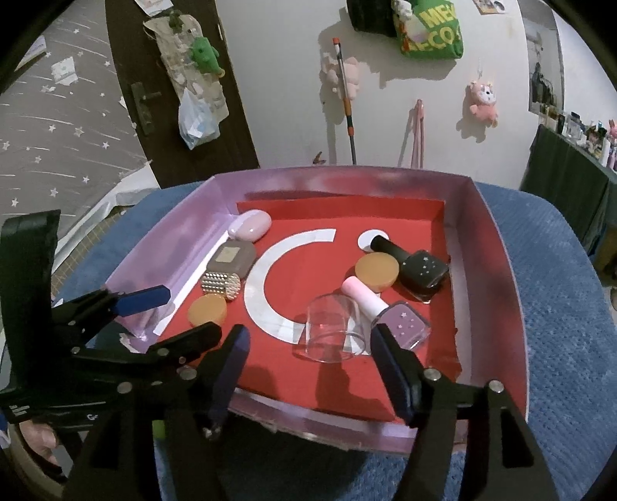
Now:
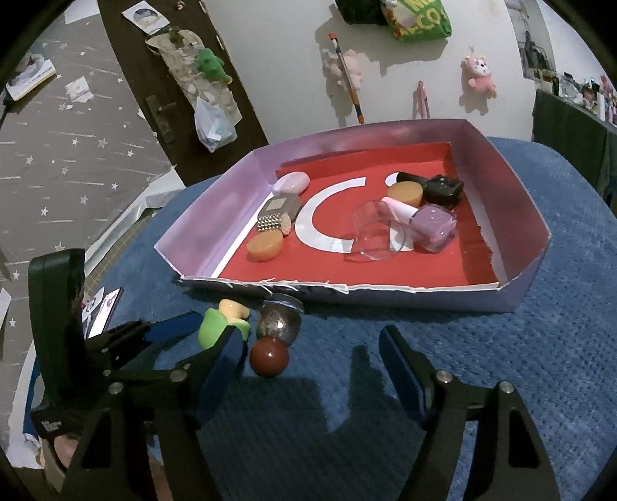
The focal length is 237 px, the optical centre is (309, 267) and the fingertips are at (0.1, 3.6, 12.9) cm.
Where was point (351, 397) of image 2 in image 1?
out of view
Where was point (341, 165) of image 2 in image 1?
[311, 208]
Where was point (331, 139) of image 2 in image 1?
[305, 174]
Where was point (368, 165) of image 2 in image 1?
[343, 214]
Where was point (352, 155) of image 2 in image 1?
[326, 199]
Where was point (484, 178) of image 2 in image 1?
[475, 256]
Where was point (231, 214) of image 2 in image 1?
[187, 245]
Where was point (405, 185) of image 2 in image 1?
[379, 259]
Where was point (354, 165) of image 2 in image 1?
[326, 211]
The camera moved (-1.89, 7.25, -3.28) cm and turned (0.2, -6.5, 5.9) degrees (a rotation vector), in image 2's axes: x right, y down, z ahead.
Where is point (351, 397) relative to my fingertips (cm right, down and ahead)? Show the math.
Same point in image 1: out of view, so can't triangulate
Depth ≈ 12.6 cm
Right of the camera ≈ 2.6 cm
Down from the camera ≈ 7.8 cm
Offset = (right, down, depth) − fingertips = (2.6, 7.8, 12.6) − (0.1, 3.6, 12.9) = (2.5, 4.2, -0.3) cm
Between the fingers? no
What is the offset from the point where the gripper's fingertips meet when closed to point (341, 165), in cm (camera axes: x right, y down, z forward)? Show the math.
Same point in image 1: (311, 208)
Lens distortion: too large to triangulate
Depth ≈ 30.3 cm
Right of the camera ≈ 4.4 cm
Down from the camera ≈ -14.1 cm
Offset = (right, down, depth) − fingertips = (4.4, -14.1, 30.3) − (0.1, 3.6, 12.9) = (4.3, -17.7, 17.4) cm
Between the fingers? no
